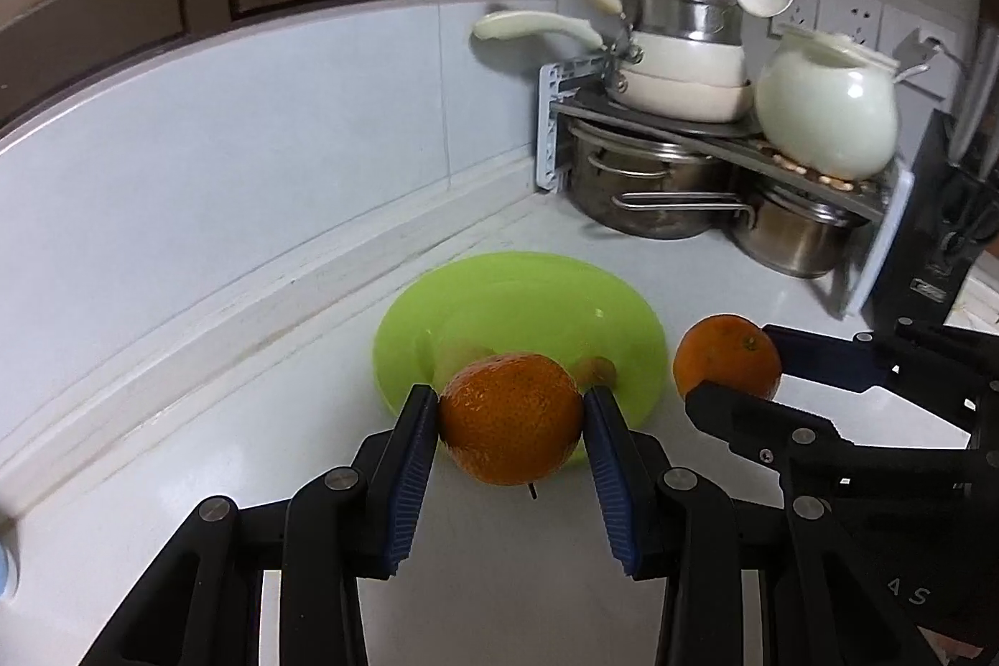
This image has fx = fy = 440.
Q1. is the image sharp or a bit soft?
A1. It's a bit soft and grainy, but the main objects are still clear.

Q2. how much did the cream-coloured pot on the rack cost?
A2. can't tell from the photo

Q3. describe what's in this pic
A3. Two black grippers each hold an orange citrus fruit over a white kitchen counter with a green plate, and there's a rack of pots and pans behind.

Q4. Can I get the width of the round orange mandarin at pixel (508,421)? Use metres. Round it. Answer in a sentence.
A4. In reality, the round orange mandarin at pixel (508,421) is 0.04 m wide.

Q5. How much distance separates the camera from the round orange mandarin at pixel (508,421)? Use metres. Round it. Answer in a sentence.
A5. From where the picture was taken, the round orange mandarin at pixel (508,421) is about 0.10 m away.

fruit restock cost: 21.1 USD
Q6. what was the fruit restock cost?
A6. 21.1 USD

